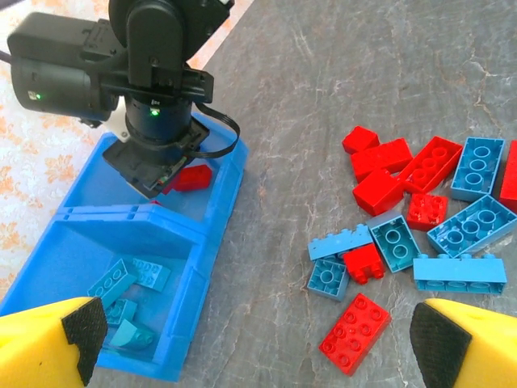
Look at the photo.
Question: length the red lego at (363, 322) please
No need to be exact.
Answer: Probably 63mm.

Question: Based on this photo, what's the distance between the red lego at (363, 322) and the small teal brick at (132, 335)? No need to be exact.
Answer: Best guess: 262mm.

